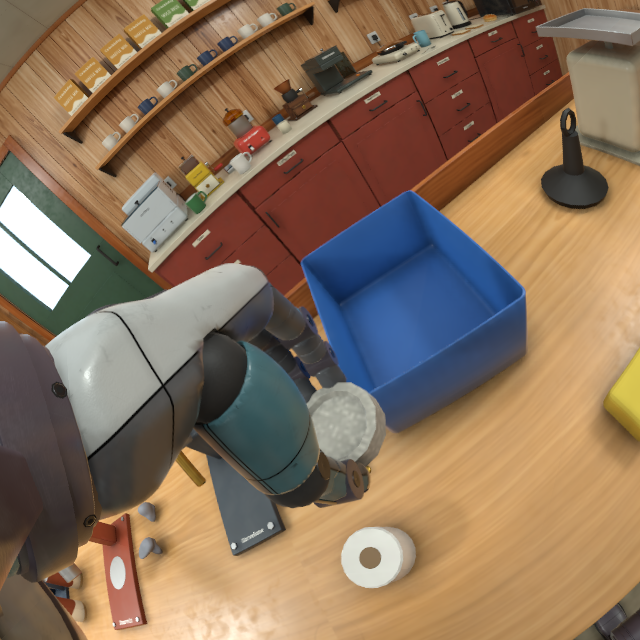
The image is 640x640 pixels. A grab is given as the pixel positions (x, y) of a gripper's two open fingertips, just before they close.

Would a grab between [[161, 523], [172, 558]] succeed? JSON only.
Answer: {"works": false, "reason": "misses"}

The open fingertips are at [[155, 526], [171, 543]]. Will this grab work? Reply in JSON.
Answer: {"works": false, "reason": "misses"}

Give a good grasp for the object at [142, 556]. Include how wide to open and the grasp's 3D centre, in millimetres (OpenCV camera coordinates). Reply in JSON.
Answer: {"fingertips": [[150, 536], [163, 562]], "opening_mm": 71, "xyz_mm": [-304, 426, 442]}

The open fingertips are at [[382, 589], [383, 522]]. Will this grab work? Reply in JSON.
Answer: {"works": true}

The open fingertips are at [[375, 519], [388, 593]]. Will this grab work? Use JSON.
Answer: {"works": true}

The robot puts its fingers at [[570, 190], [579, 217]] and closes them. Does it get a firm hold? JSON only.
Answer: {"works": false, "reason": "finger_hits_object"}

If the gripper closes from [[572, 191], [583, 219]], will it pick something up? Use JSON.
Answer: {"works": false, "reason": "finger_hits_object"}

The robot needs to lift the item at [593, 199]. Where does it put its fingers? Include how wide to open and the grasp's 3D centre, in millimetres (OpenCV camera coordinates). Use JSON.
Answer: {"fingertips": [[547, 128], [585, 131]], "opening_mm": 63, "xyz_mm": [371, -287, 327]}

